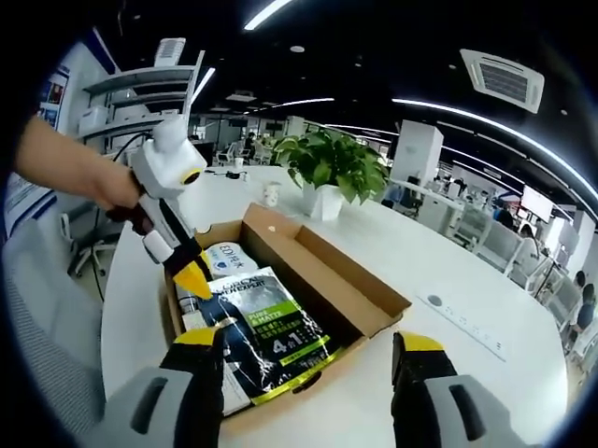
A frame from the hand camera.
I'd like to know which is nearer the camera: the spot at pixel (x=220, y=137) or the open brown shoe box near (x=360, y=280). Reply in plain English.
=> Of the spot at pixel (x=220, y=137) and the open brown shoe box near (x=360, y=280), the shallower in depth is the open brown shoe box near (x=360, y=280).
What's farther from the viewpoint: the potted plant near (x=332, y=163) or the table near (x=467, y=317)? Reply in plain English.
=> Between the potted plant near (x=332, y=163) and the table near (x=467, y=317), the object deeper in the scene is the potted plant.
Give me the range from the camera to the small white cup near (x=271, y=194). Use mm. Reply in plain English.
=> Relative to the camera, the small white cup near (x=271, y=194) sits at a depth of 695 mm.
Are the camera and the spot at pixel (x=263, y=299) more than 400 mm apart?
=> no
distance from camera to the spot at pixel (x=183, y=127)? Use mm. Reply in plain English.
=> The scene depth at the spot at pixel (x=183, y=127) is 145 mm.
What's the z-distance of the spot at pixel (x=295, y=391) from the camera? Use mm. Reply in plain English.
=> In camera coordinates, the spot at pixel (x=295, y=391) has a depth of 118 mm.
Please determine how far apart the open brown shoe box near (x=360, y=280) and the spot at pixel (x=466, y=155) are. Use mm. Reply in plain English.
=> The Euclidean distance from the open brown shoe box near (x=360, y=280) to the spot at pixel (x=466, y=155) measures 6962 mm.
Which one is deeper in the image, the spot at pixel (x=164, y=245) or the spot at pixel (x=466, y=155)? Reply in plain English.
=> In terms of distance to the camera, between the spot at pixel (x=466, y=155) and the spot at pixel (x=164, y=245) the larger belongs to the spot at pixel (x=466, y=155).
